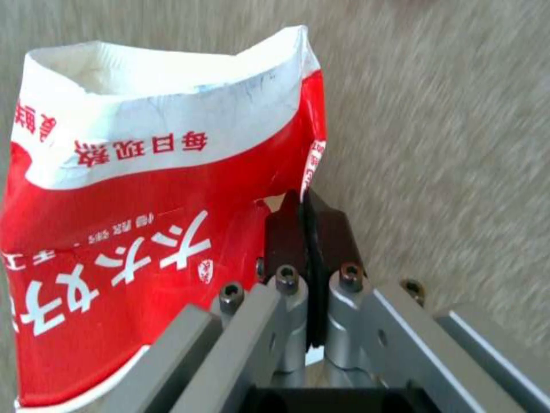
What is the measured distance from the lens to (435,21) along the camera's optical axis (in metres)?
0.186

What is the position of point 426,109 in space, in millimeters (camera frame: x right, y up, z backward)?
(101, 49, -184)

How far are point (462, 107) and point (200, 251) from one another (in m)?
0.184

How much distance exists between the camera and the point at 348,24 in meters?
0.191

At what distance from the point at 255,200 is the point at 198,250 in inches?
1.48

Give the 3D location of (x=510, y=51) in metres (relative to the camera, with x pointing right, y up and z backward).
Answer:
(0.156, 0.078, -0.182)

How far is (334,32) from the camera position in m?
0.192

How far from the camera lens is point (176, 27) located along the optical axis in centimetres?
20.2

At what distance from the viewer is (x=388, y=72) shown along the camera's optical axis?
18.9 centimetres

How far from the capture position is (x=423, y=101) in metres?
0.186

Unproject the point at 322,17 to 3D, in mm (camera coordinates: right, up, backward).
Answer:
(33, 99, -192)

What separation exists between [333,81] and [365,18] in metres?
0.039

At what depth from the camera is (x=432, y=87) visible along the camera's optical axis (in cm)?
18.6

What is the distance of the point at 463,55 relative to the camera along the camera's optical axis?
185 mm

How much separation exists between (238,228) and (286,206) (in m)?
0.033

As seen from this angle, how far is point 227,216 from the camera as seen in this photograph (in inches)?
6.18

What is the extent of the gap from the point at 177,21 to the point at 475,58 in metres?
0.209
